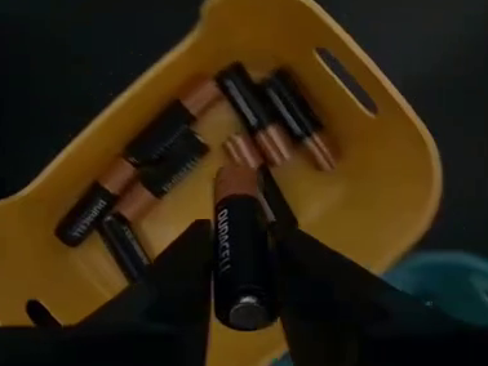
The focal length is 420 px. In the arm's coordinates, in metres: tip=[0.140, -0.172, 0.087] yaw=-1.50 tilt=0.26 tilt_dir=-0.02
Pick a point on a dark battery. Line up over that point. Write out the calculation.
Dark battery: pixel (242, 258)
Spot straight below the gripper: (236, 238)
Offset right in the image ≈ -0.001 m
Offset up in the image ≈ 0.002 m
Image right, in the arm's axes = (cos(yaw), sin(yaw)) = (cos(-1.50), sin(-1.50)) = (0.071, -0.997)
Image up, in the arm's axes = (-sin(yaw), cos(yaw)) = (0.997, 0.071)
Move = offset right * image right + offset up * image up = -0.001 * (0.071, -0.997) + 0.002 * (0.997, 0.071) = (0.002, 0.001) m
Target = tip + move = (0.140, -0.172) + (0.002, 0.001) = (0.142, -0.171) m
Length of the move = sqrt(0.002^2 + 0.001^2) = 0.002 m
Lined up already (within 0.02 m)? 0.002 < 0.02, so yes
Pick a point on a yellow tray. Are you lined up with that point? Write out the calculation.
Yellow tray: pixel (369, 200)
Spot straight below the gripper: (236, 238)
Offset right in the image ≈ 0.062 m
Offset up in the image ≈ -0.001 m
Image right, in the arm's axes = (cos(yaw), sin(yaw)) = (cos(-1.50), sin(-1.50)) = (0.071, -0.997)
Image up, in the arm's axes = (-sin(yaw), cos(yaw)) = (0.997, 0.071)
Move = offset right * image right + offset up * image up = 0.062 * (0.071, -0.997) + (-0.001) * (0.997, 0.071) = (0.003, -0.062) m
Target = tip + move = (0.140, -0.172) + (0.003, -0.062) = (0.143, -0.234) m
Length of the move = sqrt(0.003^2 + (-0.062)^2) = 0.062 m
Lined up (within 0.02 m)? 0.062 >= 0.02, so no
